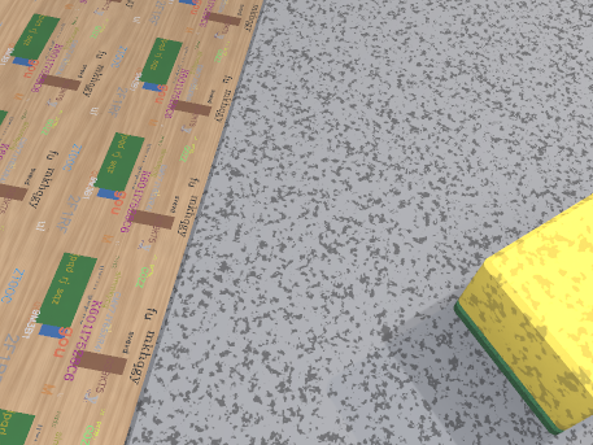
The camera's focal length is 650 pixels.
Q: Quick one: depth of point (192,108)?
(A) 835 millimeters (B) 1352 millimeters (C) 2188 millimeters (D) 3541 millimeters
A: B
Q: Where along the depth axis is point (214,186), counting from the camera?
(A) 174 millimeters (B) 264 millimeters (C) 115 millimeters
A: B
Q: How big is the depth gap between point (561,110) and point (386,343)?
(A) 29 millimeters (B) 64 millimeters
A: B
Q: What depth does the camera see point (565,389) at?
(A) 109 millimeters (B) 59 millimeters (C) 202 millimeters
A: C
Q: Let me know the depth of point (181,230).
(A) 1205 millimeters (B) 715 millimeters
A: A
Q: Point (313,387) — depth?
(A) 640 millimeters (B) 225 millimeters (C) 379 millimeters (D) 133 millimeters
A: B
Q: Can you measure point (313,387) to point (565,389)?
(A) 40 millimeters (B) 82 millimeters
A: B
